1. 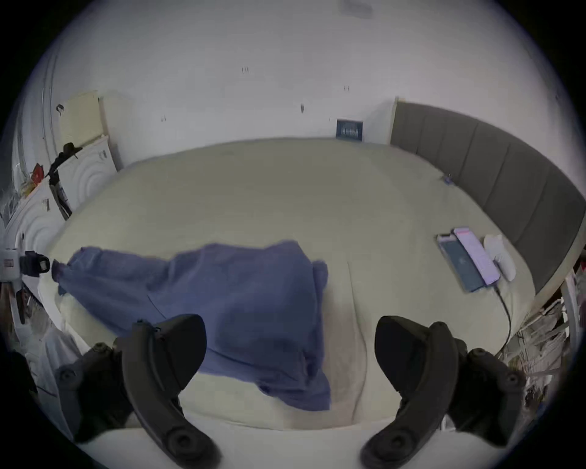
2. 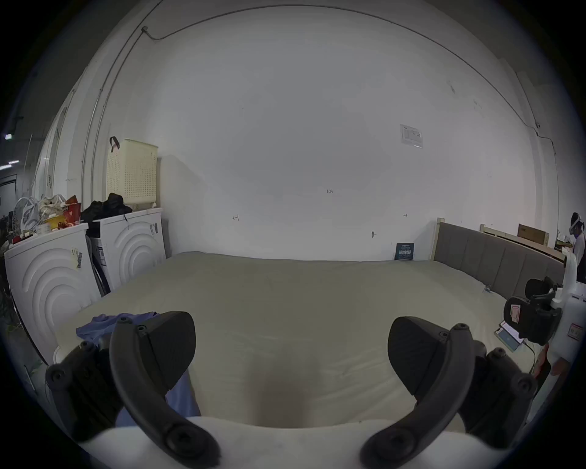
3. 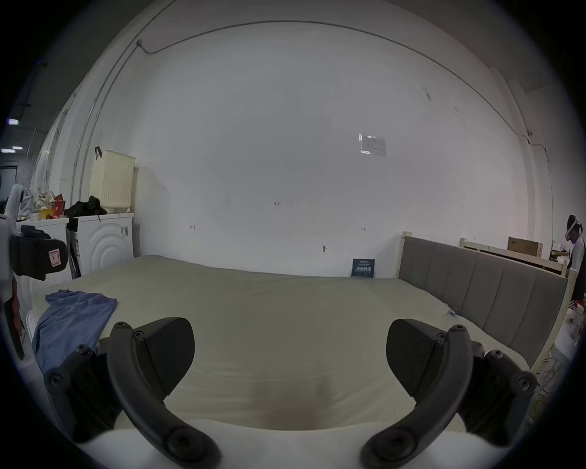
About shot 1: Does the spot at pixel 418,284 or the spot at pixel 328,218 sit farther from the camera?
the spot at pixel 328,218

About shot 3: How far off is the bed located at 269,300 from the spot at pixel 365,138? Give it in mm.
approx. 1251 mm

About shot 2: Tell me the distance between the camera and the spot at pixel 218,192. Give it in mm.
approx. 1124 mm

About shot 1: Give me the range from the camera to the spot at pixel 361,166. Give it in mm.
approx. 529 mm

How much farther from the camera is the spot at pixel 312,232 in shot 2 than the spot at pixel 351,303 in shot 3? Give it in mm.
438 mm

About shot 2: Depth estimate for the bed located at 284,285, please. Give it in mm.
approx. 796 mm

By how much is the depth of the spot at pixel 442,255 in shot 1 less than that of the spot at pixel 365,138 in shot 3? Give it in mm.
847 mm

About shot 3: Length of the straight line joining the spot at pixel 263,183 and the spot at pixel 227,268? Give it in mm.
approx. 638 mm

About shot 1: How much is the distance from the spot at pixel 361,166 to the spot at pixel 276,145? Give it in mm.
approx. 453 mm

